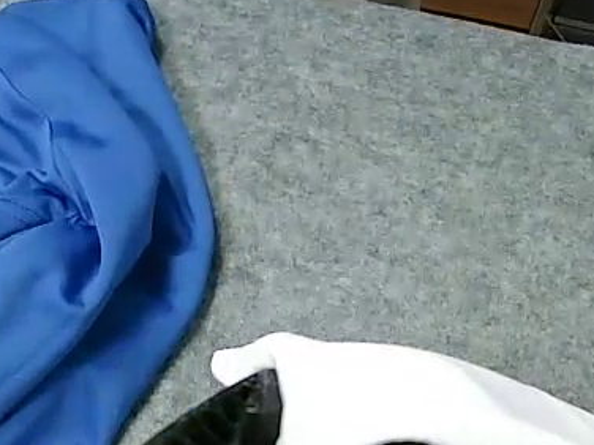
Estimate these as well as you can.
the surface at column 432, row 100 depth value (centimeters) ... 35
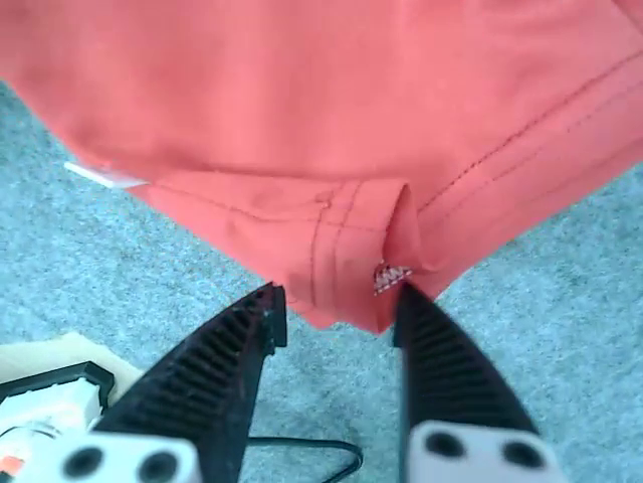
the surface at column 274, row 379 depth value (centimeters) ... 21
